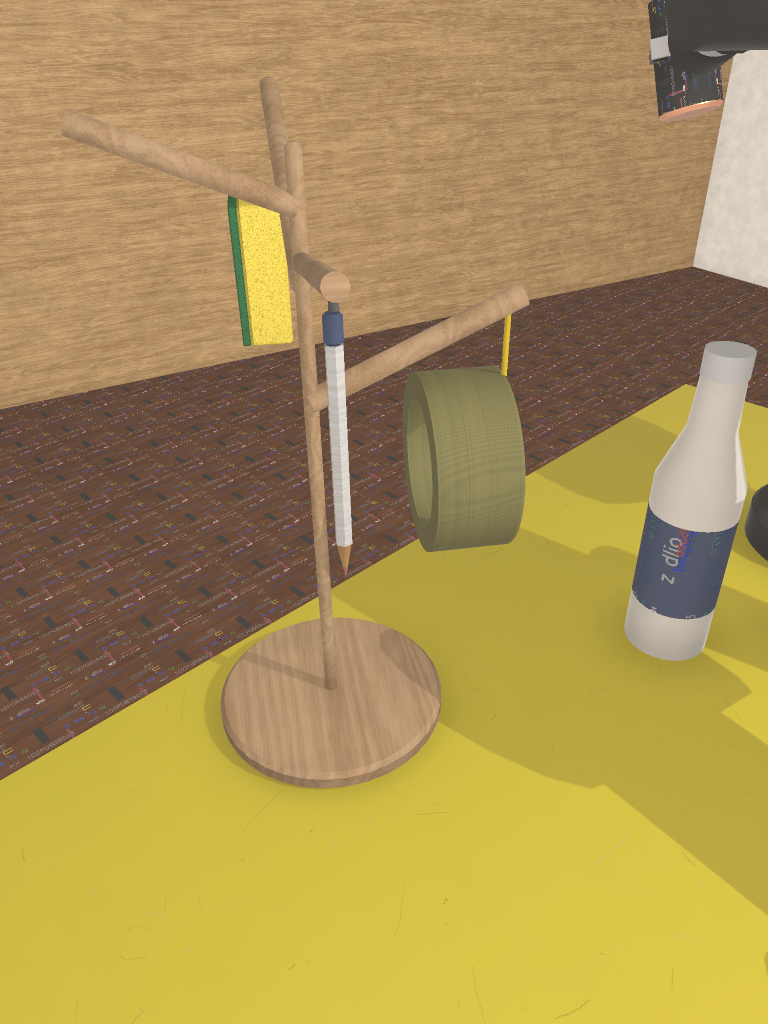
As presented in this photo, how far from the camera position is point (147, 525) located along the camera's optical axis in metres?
2.247

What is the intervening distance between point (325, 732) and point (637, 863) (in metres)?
0.201

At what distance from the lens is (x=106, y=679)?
1719 mm

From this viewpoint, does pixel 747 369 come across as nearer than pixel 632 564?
Yes

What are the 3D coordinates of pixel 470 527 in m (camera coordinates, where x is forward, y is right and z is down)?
(0.430, 0.048, 0.009)

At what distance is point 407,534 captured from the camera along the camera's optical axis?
218.7 centimetres

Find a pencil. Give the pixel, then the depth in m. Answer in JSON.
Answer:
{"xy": [338, 430], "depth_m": 0.276}

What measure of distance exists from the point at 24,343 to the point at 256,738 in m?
2.799

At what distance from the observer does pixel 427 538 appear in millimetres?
459

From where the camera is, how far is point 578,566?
67.8 centimetres

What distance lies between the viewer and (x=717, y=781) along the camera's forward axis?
0.486m

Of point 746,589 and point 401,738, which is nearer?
point 401,738

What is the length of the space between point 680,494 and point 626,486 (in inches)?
11.32

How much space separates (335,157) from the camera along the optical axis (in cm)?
314.4

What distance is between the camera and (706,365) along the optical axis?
0.481 meters

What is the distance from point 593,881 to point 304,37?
10.385 feet

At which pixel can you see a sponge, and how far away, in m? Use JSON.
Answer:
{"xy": [260, 274], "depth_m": 0.556}

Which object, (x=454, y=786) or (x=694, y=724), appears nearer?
(x=454, y=786)

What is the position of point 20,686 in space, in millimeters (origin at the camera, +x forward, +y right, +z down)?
(1705, -799, 384)
